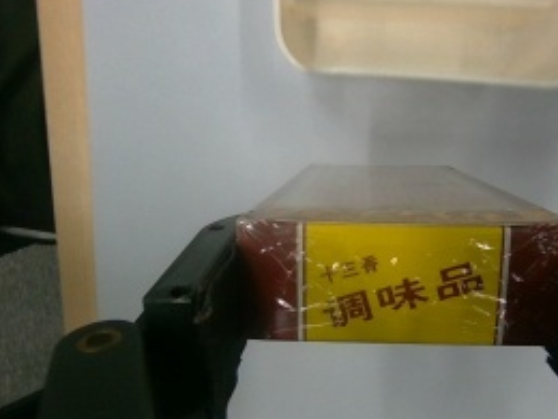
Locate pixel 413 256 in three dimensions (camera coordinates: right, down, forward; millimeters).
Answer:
(21, 7, 70)

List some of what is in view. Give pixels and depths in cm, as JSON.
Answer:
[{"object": "yellow label", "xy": [404, 282], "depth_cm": 7.1}]

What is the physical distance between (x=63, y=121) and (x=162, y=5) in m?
0.093

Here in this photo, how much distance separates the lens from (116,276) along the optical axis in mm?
320

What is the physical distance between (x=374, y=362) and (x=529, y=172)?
162 mm

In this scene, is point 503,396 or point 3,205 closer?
point 503,396

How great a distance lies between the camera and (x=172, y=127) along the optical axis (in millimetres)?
297

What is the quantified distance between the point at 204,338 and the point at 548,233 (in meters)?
0.054

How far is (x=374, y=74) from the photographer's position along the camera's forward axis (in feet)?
0.899

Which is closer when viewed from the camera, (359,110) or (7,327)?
(359,110)

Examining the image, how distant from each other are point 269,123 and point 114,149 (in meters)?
0.096

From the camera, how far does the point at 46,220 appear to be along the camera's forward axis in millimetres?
402

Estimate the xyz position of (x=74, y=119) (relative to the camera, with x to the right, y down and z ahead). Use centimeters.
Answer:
(-12.3, -5.5, 30.6)

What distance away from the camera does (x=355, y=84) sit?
0.280m

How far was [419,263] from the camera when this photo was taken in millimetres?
70

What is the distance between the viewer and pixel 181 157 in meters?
0.300

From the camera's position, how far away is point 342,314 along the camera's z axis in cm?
7.4

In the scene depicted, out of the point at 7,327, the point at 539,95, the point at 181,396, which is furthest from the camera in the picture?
the point at 7,327
